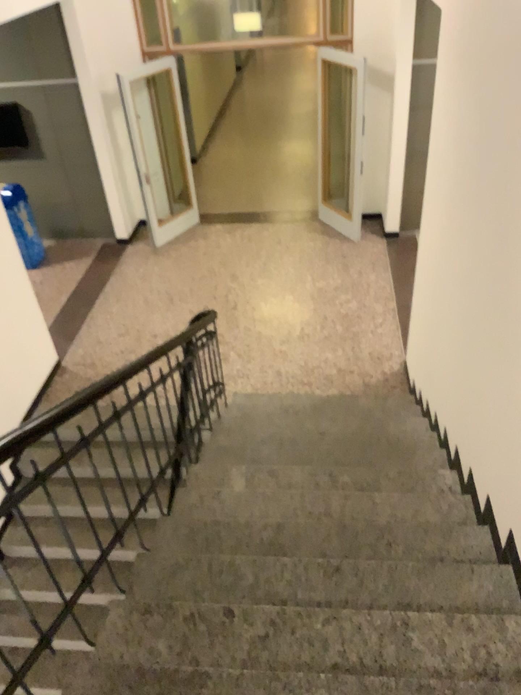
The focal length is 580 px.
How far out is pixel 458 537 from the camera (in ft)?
8.74

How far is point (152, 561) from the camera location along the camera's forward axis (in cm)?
252

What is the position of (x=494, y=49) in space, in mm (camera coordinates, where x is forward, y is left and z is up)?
(2482, -1006, 1248)

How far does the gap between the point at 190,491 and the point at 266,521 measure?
1.92 ft

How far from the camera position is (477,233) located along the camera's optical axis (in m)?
2.78

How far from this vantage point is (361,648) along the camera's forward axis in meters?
2.00

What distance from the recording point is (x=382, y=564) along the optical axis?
2463 millimetres

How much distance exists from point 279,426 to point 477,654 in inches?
102

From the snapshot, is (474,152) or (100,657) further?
(474,152)

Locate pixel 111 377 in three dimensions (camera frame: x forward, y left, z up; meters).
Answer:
(2.30, 0.59, -0.15)

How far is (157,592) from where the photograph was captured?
231 centimetres

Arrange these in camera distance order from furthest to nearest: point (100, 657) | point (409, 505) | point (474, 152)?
point (409, 505) → point (474, 152) → point (100, 657)

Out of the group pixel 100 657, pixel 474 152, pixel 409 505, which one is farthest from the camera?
pixel 409 505

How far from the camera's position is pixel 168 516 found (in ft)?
9.74

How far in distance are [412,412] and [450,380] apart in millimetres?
1353

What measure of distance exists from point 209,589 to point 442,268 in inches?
90.9

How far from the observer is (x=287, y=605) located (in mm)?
2225

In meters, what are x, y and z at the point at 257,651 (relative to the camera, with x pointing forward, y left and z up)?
(2.02, 0.01, -1.08)

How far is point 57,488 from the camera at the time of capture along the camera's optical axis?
6.56 ft

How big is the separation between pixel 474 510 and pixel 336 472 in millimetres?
918

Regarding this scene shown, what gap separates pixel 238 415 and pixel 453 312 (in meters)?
2.09

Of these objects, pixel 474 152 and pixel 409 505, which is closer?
pixel 474 152
